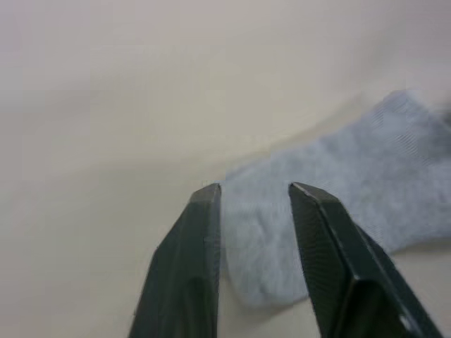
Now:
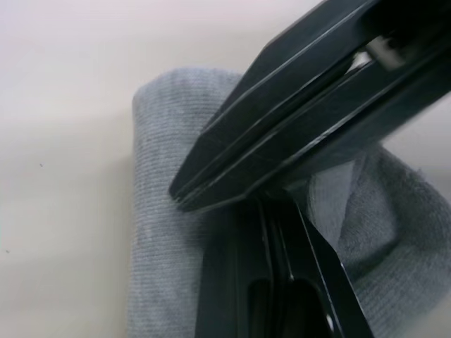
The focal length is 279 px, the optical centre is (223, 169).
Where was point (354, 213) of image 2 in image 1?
out of view
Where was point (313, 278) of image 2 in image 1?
on the gripper
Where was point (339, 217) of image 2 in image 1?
out of view
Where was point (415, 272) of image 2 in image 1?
out of view
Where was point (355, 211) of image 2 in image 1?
out of view
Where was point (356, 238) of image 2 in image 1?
out of view
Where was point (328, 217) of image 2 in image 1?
out of view
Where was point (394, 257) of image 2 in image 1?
out of view
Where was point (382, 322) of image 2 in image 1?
out of view
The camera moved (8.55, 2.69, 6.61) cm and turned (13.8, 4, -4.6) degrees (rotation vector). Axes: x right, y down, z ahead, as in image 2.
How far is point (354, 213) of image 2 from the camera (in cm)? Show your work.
Same point in image 1: out of view, so can't triangulate
Depth ≈ 9.3 cm
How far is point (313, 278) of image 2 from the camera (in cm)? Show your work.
Same point in image 1: it moves with the camera, so can't triangulate
Depth ≈ 5.7 cm
